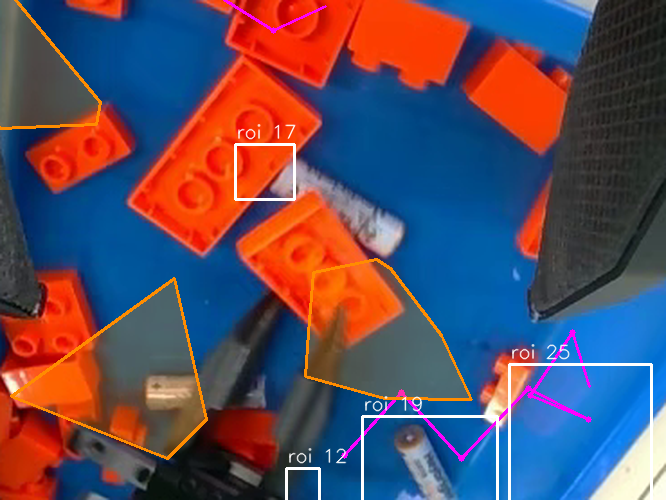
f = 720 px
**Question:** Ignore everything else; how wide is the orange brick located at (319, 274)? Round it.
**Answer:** Around 3 centimeters

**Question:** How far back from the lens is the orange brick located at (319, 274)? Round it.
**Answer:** Around 24 centimeters

